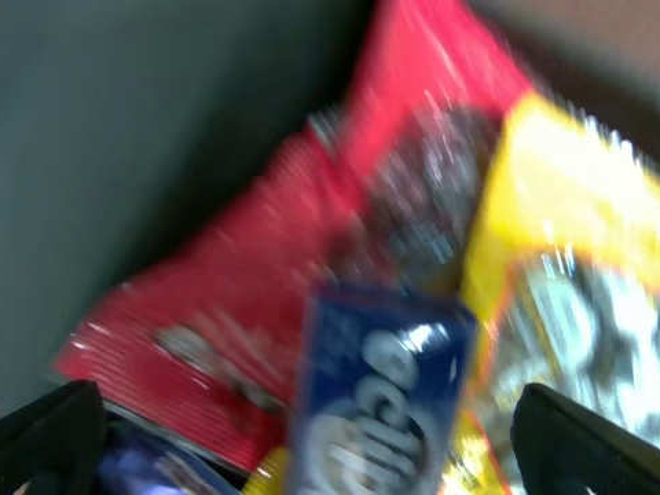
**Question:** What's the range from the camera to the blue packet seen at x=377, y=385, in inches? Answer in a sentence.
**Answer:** The camera is separated from the blue packet seen at x=377, y=385 by 4.2 in.

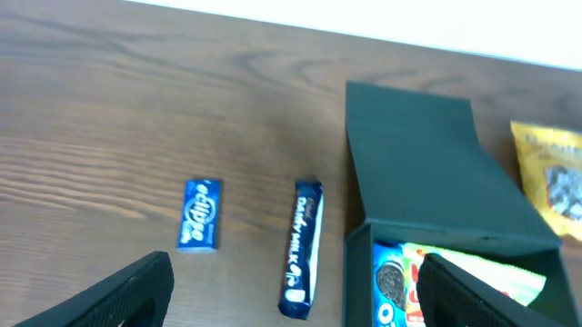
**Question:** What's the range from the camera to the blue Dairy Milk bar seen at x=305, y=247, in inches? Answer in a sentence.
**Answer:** The camera is separated from the blue Dairy Milk bar seen at x=305, y=247 by 12.4 in.

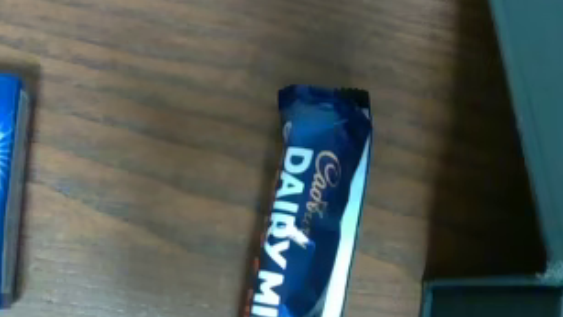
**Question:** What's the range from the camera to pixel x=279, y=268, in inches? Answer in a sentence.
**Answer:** The camera is separated from pixel x=279, y=268 by 7.4 in.

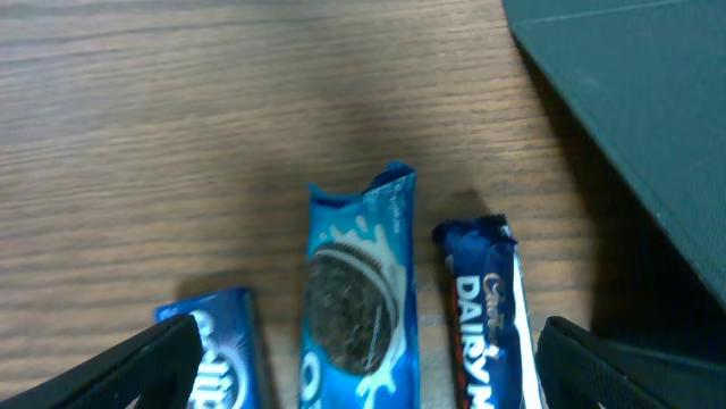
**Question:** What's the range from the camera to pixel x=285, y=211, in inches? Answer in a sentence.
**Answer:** The camera is separated from pixel x=285, y=211 by 7.3 in.

